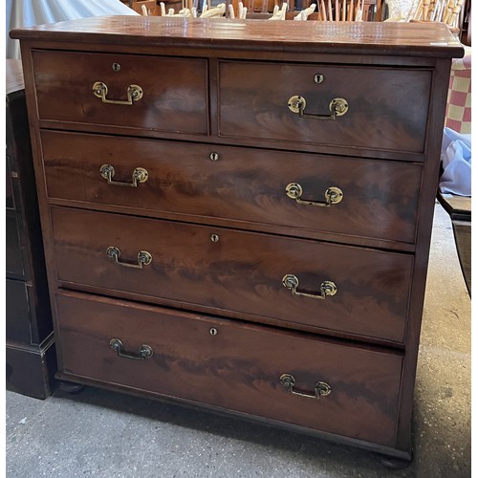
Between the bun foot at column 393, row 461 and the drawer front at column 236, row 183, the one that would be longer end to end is the drawer front.
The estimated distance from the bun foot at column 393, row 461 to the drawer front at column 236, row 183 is 0.84m.
